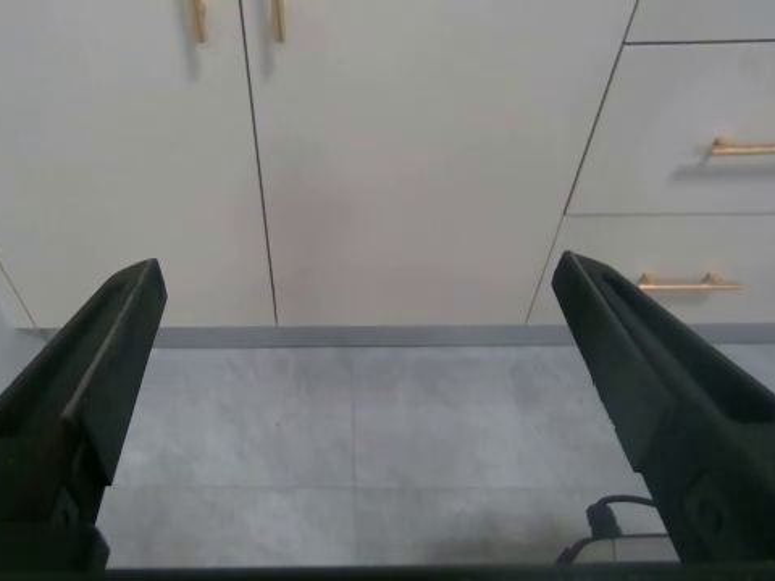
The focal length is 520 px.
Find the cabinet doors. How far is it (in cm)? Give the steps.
Position in the image: (422, 146)
Edges: (260, 163), (580, 163)
Size in the image = 580 - 260 = 320 px
True size ≈ 41.7 cm
Depth = focal length × true size / size in the image = 520 × 41.7 / 320 = 67.8 cm
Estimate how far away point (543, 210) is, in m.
0.734
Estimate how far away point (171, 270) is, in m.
0.798
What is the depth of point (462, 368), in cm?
97.9
